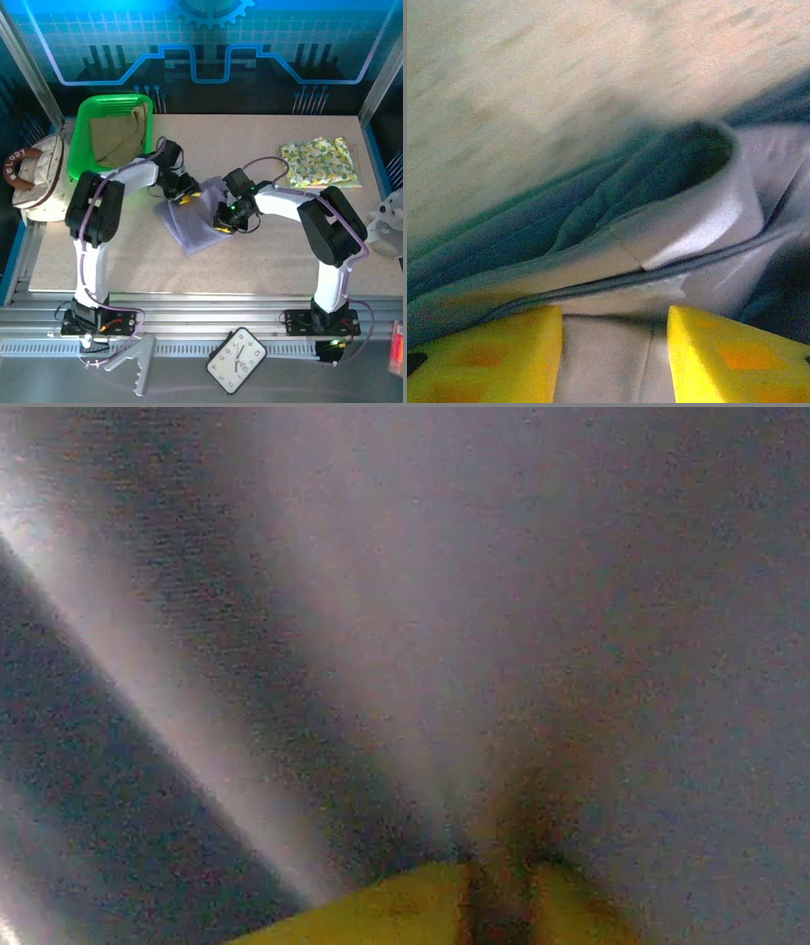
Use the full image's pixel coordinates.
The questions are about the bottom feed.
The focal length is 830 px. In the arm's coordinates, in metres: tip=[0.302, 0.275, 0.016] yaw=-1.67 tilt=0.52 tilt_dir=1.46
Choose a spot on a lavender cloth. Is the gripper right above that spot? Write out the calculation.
Lavender cloth: pixel (658, 503)
Where the gripper would land: (506, 898)
Offset right in the picture ≈ 0.012 m
Offset up in the picture ≈ 0.047 m
Picture right, in the arm's axes = (cos(yaw), sin(yaw)) = (cos(-1.67), sin(-1.67)) = (-0.099, -0.995)
Picture up, in the arm's axes = (-sin(yaw), cos(yaw)) = (0.995, -0.099)
Move = offset right × picture right + offset up × picture up = 0.012 × (-0.099, -0.995) + 0.047 × (0.995, -0.099) = (0.046, -0.017) m
New position = tip + move = (0.302, 0.275) + (0.046, -0.017) = (0.348, 0.258) m
Distance to move = √(0.046² + (-0.017)²) = 0.049 m
Lined up (within 0.02 m)? 0.049 ≥ 0.02, so no
